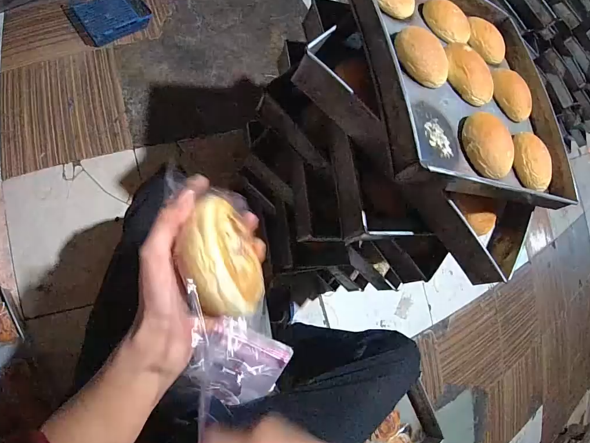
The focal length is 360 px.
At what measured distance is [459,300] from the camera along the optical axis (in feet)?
3.922

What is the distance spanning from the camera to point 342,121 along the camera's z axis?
0.456m

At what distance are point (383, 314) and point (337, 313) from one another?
168 millimetres

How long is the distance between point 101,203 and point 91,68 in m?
0.452

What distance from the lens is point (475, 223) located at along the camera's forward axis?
1.578ft

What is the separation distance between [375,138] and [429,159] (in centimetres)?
7.8

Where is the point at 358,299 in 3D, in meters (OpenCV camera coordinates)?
(0.196, 0.228, 1.043)

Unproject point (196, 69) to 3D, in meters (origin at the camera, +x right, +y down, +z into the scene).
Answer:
(-0.288, -0.482, 1.017)

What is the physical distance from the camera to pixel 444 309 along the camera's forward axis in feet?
3.795

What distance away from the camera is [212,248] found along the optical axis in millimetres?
230

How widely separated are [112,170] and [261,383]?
674 millimetres

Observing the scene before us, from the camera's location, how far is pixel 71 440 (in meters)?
0.218

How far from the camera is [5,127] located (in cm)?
73.7

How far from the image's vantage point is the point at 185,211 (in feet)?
0.805

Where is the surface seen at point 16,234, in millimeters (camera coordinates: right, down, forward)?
(-705, 29, 709)

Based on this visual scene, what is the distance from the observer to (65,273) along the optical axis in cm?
74.7
